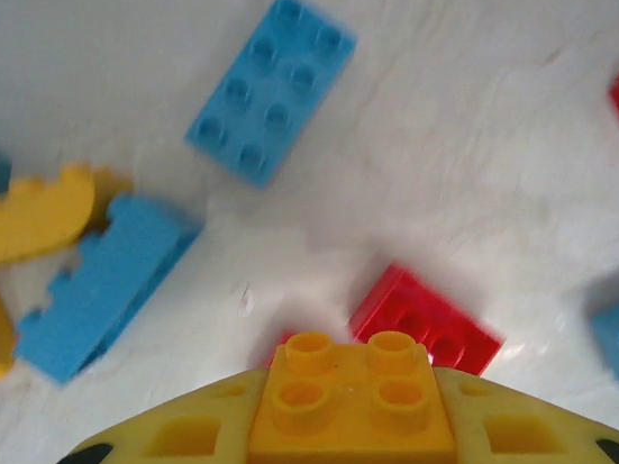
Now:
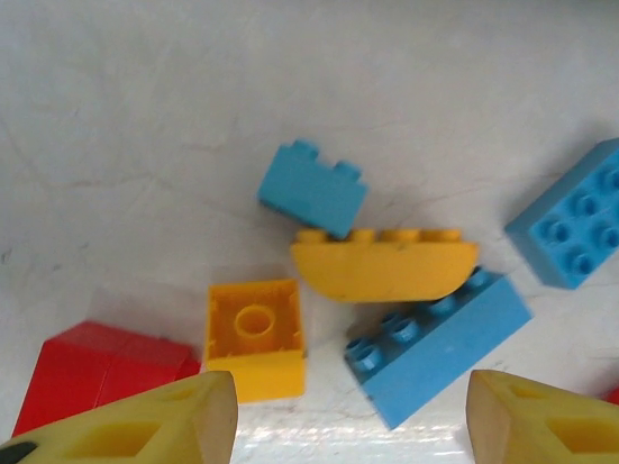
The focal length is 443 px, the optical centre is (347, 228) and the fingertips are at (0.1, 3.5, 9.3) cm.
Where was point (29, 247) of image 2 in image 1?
out of view
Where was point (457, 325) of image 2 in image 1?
[98, 263]
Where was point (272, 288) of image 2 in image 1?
out of view
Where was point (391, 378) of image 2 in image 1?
[48, 331]
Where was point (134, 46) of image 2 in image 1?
out of view
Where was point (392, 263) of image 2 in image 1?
out of view
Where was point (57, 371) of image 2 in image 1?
out of view
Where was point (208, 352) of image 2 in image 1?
out of view
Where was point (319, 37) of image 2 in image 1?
out of view
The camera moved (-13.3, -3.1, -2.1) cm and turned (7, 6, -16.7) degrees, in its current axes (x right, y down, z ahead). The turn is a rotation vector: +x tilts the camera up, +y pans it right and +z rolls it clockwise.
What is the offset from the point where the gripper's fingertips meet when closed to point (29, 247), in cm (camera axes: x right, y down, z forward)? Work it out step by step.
In image 1: out of view, so can't triangulate
Depth ~ 15.3 cm
Right of the camera = (x - centre x) * depth / focal length = (29 - 347) * 15.3 / 443 = -11.0 cm
Down from the camera = (y - centre y) * depth / focal length = (247 - 228) * 15.3 / 443 = 0.7 cm
From the fingertips = (right, down, depth) - fingertips = (-11.0, 0.7, 15.3) - (0.1, 3.5, 9.3) = (-11.1, -2.8, 6.0) cm
If I closed now, would that point be between the fingertips? no
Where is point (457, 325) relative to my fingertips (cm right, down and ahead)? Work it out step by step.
In image 1: (98, 263)
Lens distortion: small
Corrected for the turn = (98, 263) rotated by (-7, -6, 16.7) degrees = (24, 235)
Disparity in x = 24 - 457 = -433 px
Pixels from centre = 24 - 347 = -323 px
Depth = (focal length * move right - pixels from centre * move ahead) / disparity = (443 * (-13.3) - (-323) * (-2.1)) / (-433) = (-5891.9 - 678.3) / (-433) = -6570.2 / (-433) = 15.2 cm
Right of the camera = (x - centre x) * depth / focal length = (457 - 347) * 15.2 / 443 = 3.8 cm
Down from the camera = (y - centre y) * depth / focal length = (325 - 228) * 15.2 / 443 = 3.3 cm
From the fingertips = (right, down, depth) - fingertips = (3.8, 3.3, 15.2) - (0.1, 3.5, 9.3) = (3.7, -0.2, 5.9) cm
If I closed now, would that point be between the fingertips? no
